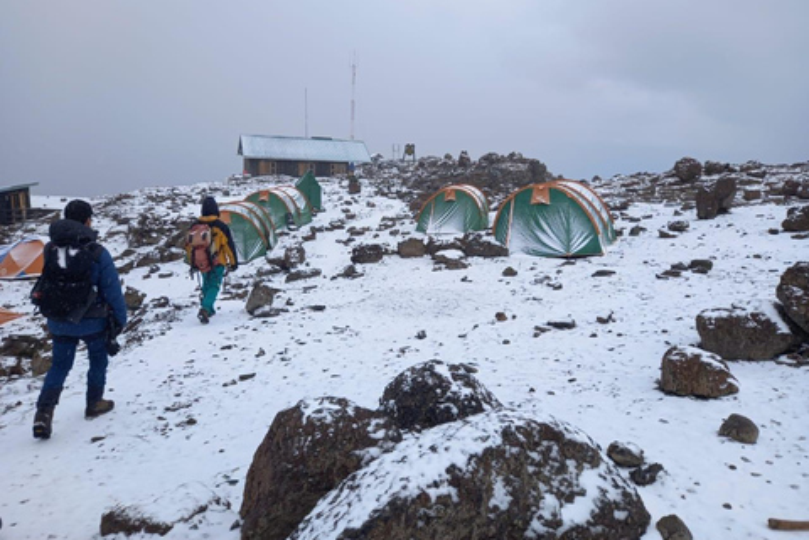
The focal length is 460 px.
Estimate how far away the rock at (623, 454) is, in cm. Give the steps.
Endpoints: (606, 452), (644, 457)
Actual size ≈ 30.0 cm
Size in pixels = √((644 - 606)² + (457 - 452)²) = 38 px
Depth = focal length × actual size / size in pixels = 460 × 30.0 / 38 = 363.2 cm
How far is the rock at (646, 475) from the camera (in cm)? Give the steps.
Endpoints: (630, 479), (663, 467)
Actual size ≈ 25.5 cm
Size in pixels = √((663 - 630)² + (479 - 467)²) = 35 px
Depth = focal length × actual size / size in pixels = 460 × 25.5 / 35 = 335.1 cm
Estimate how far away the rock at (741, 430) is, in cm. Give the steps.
Endpoints: (722, 422), (759, 435)
Actual size ≈ 32.8 cm
Size in pixels = √((759 - 722)² + (435 - 422)²) = 39 px
Depth = focal length × actual size / size in pixels = 460 × 32.8 / 39 = 386.9 cm
